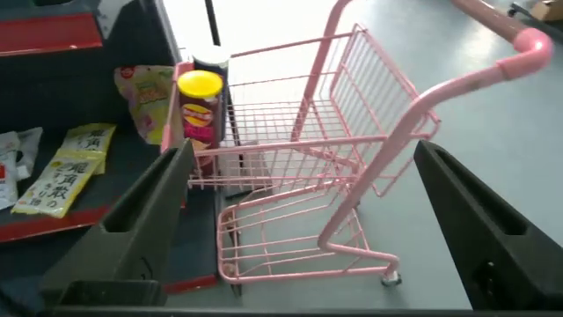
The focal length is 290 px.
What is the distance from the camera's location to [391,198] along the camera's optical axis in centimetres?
126.6

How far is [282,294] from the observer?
3.322ft

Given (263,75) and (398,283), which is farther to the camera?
(263,75)

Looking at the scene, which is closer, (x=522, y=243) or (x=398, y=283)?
(x=522, y=243)

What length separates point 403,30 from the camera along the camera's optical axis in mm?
2375

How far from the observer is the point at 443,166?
98 millimetres

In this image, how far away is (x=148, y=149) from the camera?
0.776 m

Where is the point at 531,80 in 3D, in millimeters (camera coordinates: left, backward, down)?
(-1611, -1835, -501)

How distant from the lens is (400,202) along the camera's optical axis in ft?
4.104

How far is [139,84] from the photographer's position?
2.342ft

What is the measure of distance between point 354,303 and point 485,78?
0.853 m

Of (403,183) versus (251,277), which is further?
(403,183)

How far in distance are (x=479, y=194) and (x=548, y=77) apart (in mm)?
2485

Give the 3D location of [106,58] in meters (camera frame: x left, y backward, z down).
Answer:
(0.424, -0.710, -0.247)

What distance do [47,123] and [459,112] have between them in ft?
6.198

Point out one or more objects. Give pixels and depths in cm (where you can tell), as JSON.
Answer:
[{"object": "maroon can", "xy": [201, 111], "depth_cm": 46.9}, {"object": "cart", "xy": [369, 151]}]

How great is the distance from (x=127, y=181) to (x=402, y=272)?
97.1 cm

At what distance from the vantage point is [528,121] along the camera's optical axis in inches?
62.86
